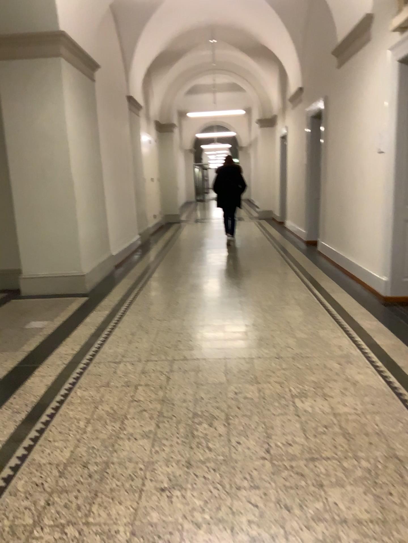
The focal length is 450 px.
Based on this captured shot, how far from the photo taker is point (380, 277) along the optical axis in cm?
490

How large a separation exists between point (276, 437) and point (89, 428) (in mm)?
1042

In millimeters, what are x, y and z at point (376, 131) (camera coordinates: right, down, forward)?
(1921, -1491, 4988)

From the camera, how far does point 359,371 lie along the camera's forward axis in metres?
3.13

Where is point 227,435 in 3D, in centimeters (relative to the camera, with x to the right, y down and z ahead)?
(13, 91, 242)

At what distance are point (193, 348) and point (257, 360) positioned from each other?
22.5 inches

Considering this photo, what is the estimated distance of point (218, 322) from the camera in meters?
4.28

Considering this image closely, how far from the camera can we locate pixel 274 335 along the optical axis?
3908 millimetres

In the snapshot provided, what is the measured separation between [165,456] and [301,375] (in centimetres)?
123

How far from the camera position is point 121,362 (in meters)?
3.42

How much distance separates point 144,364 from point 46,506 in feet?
4.86

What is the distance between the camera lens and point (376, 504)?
1.87m

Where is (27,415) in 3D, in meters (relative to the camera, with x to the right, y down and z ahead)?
(-1.05, 0.90, 2.70)

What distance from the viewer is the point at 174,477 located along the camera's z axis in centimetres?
209

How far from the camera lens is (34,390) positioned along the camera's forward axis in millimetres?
3039

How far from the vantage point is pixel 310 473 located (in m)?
2.09

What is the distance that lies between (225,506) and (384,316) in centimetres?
293

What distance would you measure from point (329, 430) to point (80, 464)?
51.3 inches
